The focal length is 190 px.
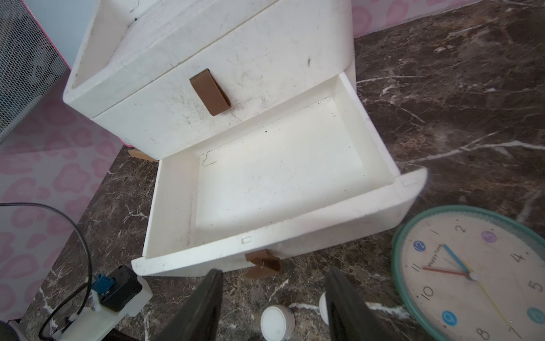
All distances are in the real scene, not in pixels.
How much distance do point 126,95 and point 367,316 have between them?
8.90 inches

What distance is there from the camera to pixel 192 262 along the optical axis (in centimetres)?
16.8

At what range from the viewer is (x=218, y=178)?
0.286 m

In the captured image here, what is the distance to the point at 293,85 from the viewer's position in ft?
0.615

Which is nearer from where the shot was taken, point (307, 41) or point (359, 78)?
point (307, 41)

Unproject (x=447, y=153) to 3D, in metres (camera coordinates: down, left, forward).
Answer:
(-0.023, -0.237, 0.255)

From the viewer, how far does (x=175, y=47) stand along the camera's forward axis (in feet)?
0.486

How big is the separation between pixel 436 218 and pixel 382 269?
0.080m

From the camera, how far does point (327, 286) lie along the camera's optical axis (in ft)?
0.306

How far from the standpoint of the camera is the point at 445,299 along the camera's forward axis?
0.176 meters

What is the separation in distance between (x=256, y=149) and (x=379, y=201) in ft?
0.606

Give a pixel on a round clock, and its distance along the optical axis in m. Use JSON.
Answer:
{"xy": [472, 266], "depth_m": 0.178}

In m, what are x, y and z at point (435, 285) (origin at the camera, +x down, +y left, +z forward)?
(0.102, -0.159, 0.183)

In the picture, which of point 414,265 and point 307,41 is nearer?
point 307,41

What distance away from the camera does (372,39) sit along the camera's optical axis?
0.407 m

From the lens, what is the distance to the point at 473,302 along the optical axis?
0.168m

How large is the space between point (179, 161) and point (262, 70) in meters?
0.177

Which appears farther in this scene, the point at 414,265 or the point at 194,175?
the point at 194,175
